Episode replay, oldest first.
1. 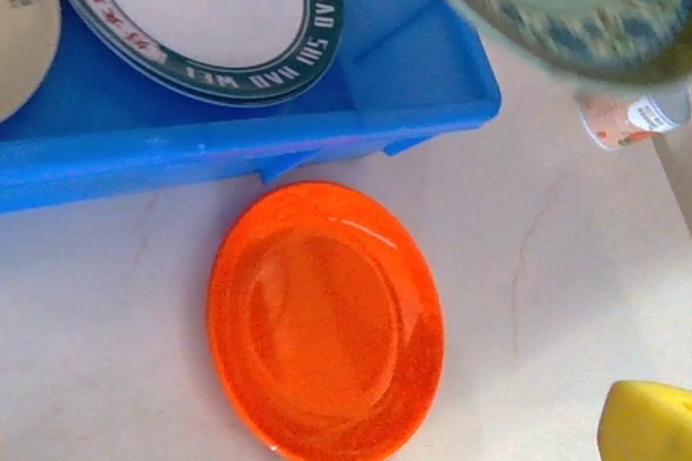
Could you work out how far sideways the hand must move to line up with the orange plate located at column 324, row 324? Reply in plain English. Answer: My estimate is 1.8 centimeters to the right.
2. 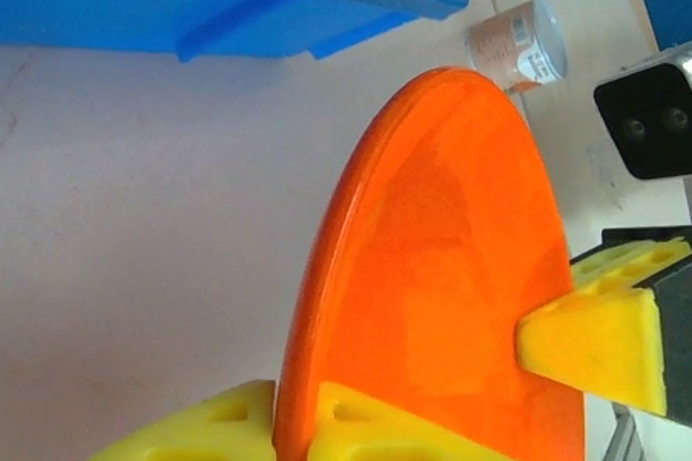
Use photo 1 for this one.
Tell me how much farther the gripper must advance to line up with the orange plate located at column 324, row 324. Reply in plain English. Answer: 19.6 centimeters ahead.
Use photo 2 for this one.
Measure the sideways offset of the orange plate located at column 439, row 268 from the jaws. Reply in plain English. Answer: It's 3.7 centimeters to the right.
